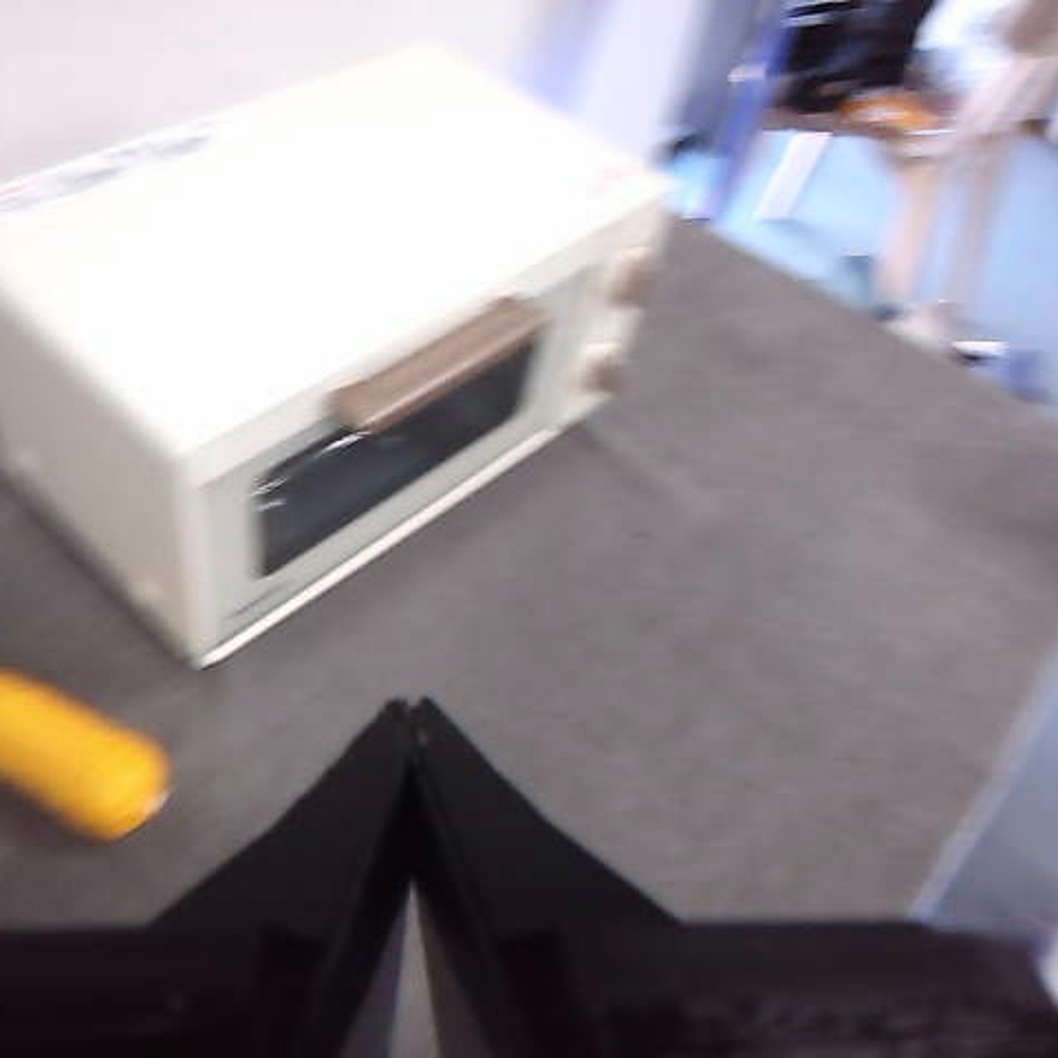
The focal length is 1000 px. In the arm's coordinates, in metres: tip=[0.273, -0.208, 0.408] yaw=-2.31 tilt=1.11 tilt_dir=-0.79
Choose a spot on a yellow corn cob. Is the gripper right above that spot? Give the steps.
Yellow corn cob: at (18, 728)
Spot straight below the gripper: below the image
Gap right in the image: about -0.165 m
Gap up in the image: about 0.207 m
Image right, in the arm's axes = (cos(yaw), sin(yaw)) = (cos(-2.31), sin(-2.31)) = (-0.674, -0.739)
Image up, in the arm's axes = (-sin(yaw), cos(yaw)) = (0.739, -0.674)
Move = gap right * image right + gap up * image up = -0.165 * (-0.674, -0.739) + 0.207 * (0.739, -0.674) = (0.264, -0.018) m
Target = tip + move = (0.273, -0.208) + (0.264, -0.018) = (0.537, -0.226) m
Distance to move = sqrt(0.264^2 + (-0.018)^2) = 0.265 m
Lined up (within 0.02 m)? 0.265 >= 0.02, so no
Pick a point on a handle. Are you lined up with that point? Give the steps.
Handle: at (375, 402)
Spot straight below the gripper: below the image
Gap right in the image: about 0.001 m
Gap up in the image: about 0.291 m
Image right, in the arm's axes = (cos(yaw), sin(yaw)) = (cos(-2.31), sin(-2.31)) = (-0.674, -0.739)
Image up, in the arm's axes = (-sin(yaw), cos(yaw)) = (0.739, -0.674)
Move = gap right * image right + gap up * image up = 0.001 * (-0.674, -0.739) + 0.291 * (0.739, -0.674) = (0.214, -0.197) m
Target = tip + move = (0.273, -0.208) + (0.214, -0.197) = (0.487, -0.405) m
Distance to move = sqrt(0.214^2 + (-0.197)^2) = 0.291 m
Lined up (within 0.02 m)? 0.291 >= 0.02, so no
